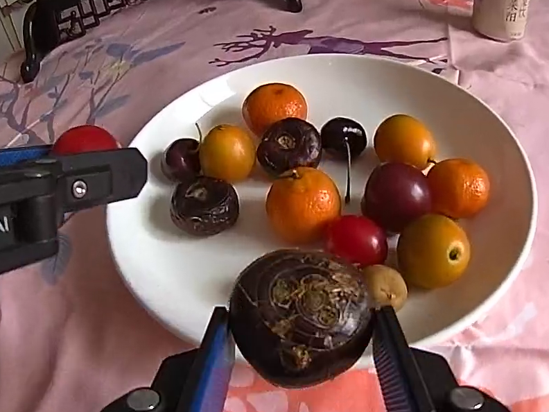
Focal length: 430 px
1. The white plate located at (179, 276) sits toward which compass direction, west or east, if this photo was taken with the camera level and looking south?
east
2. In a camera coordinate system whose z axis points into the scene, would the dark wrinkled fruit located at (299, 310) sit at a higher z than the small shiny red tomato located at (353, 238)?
no
